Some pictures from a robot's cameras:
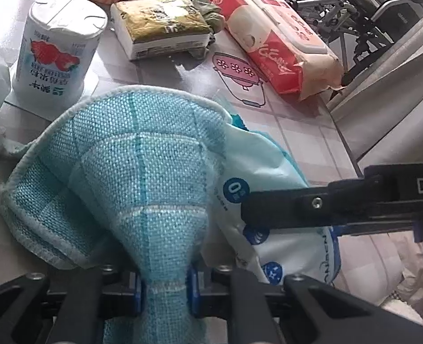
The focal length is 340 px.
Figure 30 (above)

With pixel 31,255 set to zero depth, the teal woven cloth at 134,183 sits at -26 mm.
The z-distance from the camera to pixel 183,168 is 128 mm.
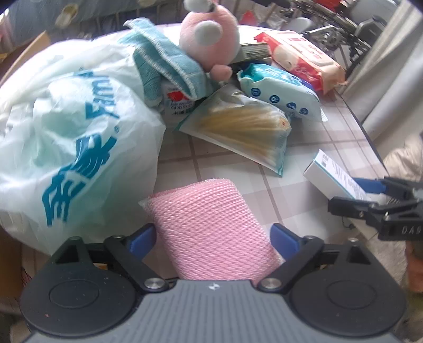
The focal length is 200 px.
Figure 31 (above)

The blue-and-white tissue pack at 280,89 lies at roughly 223 mm from the camera.
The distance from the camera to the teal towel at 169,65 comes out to 167 mm.
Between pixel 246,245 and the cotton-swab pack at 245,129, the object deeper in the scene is the cotton-swab pack at 245,129.
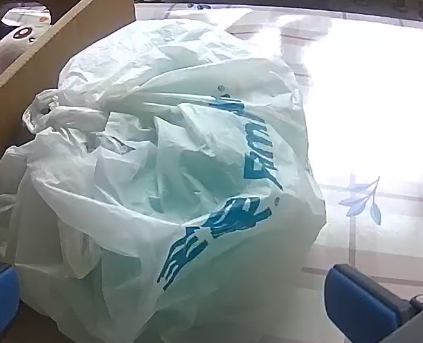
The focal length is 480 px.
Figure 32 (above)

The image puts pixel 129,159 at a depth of 232 mm.
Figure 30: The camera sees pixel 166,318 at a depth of 106 mm.
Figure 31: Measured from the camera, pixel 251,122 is 209 mm away.
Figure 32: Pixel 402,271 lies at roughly 331 mm from the camera.
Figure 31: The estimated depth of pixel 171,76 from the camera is 166 mm.
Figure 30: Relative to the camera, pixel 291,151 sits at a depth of 319 mm.
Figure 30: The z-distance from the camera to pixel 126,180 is 119 mm.
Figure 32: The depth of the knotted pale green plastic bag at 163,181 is 230 mm.
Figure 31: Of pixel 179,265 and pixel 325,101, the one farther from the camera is pixel 325,101.
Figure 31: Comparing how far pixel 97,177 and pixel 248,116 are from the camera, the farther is pixel 248,116.
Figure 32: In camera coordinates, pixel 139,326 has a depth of 207 mm.
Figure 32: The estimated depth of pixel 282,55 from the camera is 530 mm.
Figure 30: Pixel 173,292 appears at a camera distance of 109 mm.
